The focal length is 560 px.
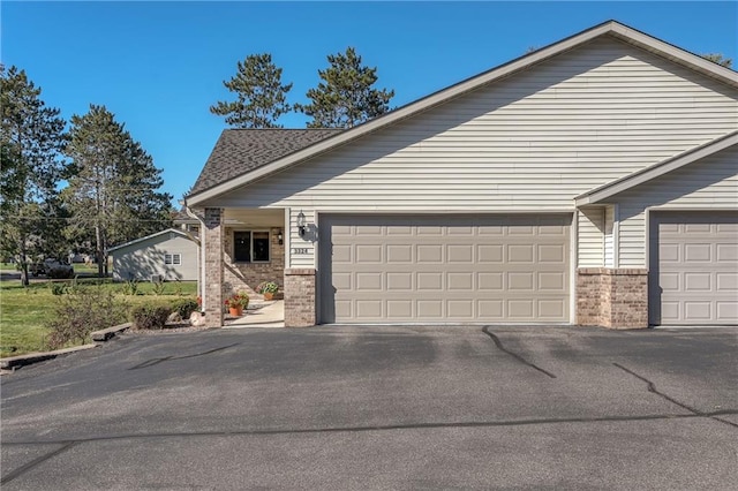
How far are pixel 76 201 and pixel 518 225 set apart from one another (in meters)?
46.1

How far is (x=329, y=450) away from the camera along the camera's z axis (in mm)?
4934

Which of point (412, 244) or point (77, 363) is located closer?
point (77, 363)

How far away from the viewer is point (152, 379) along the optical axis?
7.74 metres

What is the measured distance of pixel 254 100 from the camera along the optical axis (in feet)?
139

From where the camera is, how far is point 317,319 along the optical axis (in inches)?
480

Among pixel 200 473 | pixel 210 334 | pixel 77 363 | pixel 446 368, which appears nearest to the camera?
pixel 200 473

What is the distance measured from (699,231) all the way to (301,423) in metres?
9.82

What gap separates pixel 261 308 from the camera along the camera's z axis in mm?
16484

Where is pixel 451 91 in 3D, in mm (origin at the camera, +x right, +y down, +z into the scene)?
(1787, -3336, 12055)

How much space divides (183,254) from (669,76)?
38.4 m

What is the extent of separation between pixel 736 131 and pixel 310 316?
9551 mm

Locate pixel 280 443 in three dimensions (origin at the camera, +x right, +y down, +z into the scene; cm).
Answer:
(-81, 183, 514)

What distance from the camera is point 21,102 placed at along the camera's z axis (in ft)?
140

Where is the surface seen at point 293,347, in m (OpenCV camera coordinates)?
(-1.32, 1.79, 9.74)

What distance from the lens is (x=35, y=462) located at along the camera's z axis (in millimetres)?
4859

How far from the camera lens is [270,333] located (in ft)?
37.3

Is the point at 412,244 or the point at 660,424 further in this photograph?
the point at 412,244

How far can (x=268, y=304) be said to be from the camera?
17.5 metres

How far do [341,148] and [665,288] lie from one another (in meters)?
7.47

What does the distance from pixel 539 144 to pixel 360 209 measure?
4177 millimetres

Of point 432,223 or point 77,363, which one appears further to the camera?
point 432,223

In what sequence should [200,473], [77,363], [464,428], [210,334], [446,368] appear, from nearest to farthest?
[200,473]
[464,428]
[446,368]
[77,363]
[210,334]
